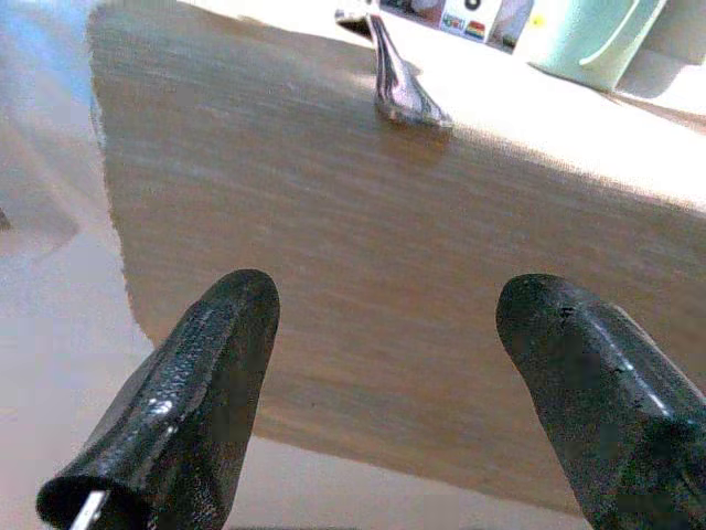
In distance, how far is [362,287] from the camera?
0.551 ft

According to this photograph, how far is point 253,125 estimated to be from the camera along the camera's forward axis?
13.5 centimetres

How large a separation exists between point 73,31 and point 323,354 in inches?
5.69

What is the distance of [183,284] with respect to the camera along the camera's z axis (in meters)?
0.179

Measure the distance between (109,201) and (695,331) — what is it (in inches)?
8.65

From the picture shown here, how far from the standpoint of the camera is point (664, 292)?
0.508ft

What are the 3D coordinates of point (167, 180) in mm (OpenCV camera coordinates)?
(-62, -27, 149)

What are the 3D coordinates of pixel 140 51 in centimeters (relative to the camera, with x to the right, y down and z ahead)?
(-6.1, -6.1, 12.8)

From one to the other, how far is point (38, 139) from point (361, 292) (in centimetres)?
12.1

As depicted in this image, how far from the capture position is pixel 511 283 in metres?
0.099

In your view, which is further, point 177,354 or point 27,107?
point 27,107

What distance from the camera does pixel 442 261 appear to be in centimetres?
15.7

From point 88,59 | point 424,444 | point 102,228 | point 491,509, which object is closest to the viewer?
point 88,59

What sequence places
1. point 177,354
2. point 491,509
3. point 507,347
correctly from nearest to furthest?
point 177,354, point 507,347, point 491,509

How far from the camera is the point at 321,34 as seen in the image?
0.571 feet

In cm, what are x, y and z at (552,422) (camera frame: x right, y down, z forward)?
(3.6, 2.9, 8.0)

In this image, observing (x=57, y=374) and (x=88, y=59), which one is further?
(x=57, y=374)

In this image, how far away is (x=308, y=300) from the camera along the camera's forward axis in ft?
0.574

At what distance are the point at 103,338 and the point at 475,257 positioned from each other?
18.6 centimetres

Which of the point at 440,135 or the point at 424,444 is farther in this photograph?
the point at 424,444

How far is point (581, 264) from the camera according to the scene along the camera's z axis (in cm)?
15.2

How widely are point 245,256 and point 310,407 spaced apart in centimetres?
10.2
